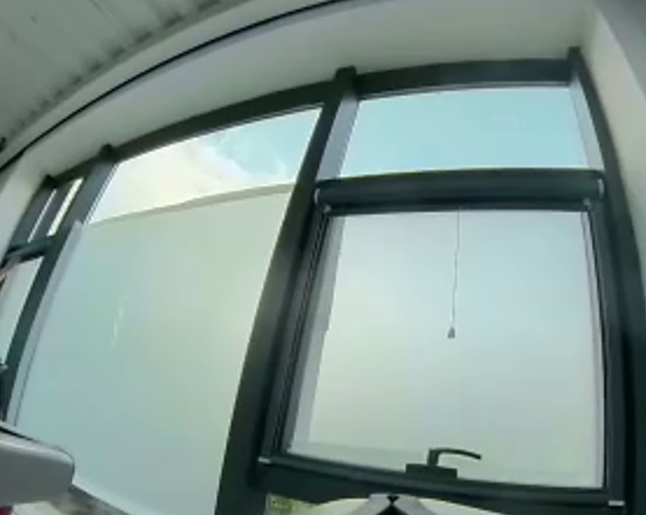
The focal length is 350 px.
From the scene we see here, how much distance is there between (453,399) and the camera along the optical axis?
0.748 metres

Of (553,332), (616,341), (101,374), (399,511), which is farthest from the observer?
(101,374)

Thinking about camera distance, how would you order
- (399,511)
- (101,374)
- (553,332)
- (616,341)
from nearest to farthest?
(399,511), (616,341), (553,332), (101,374)

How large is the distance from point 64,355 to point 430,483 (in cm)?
169.8

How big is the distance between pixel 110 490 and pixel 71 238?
58.27 inches

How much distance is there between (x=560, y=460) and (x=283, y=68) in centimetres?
176.9

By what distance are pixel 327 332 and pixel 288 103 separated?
1124mm

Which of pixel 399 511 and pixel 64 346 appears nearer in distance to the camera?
pixel 399 511

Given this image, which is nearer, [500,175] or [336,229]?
[500,175]

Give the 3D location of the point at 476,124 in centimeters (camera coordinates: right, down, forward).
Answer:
(53.2, -49.7, 118.7)

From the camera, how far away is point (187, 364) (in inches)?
43.89

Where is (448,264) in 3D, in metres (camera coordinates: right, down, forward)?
(0.348, 0.013, 0.944)

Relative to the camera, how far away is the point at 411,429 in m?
0.749

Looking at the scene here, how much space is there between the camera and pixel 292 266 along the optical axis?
1.016 meters

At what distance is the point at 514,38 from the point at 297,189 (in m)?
1.006

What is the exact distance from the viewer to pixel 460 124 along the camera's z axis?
1.215m

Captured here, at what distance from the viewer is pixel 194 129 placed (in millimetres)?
1883

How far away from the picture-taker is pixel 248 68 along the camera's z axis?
159.8 cm

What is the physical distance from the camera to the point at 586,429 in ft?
1.921

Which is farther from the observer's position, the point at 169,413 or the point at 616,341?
the point at 169,413

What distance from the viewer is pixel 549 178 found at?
2.782 ft

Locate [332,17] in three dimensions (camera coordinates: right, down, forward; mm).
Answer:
(6, -946, 1314)

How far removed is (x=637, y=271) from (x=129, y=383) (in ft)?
5.289
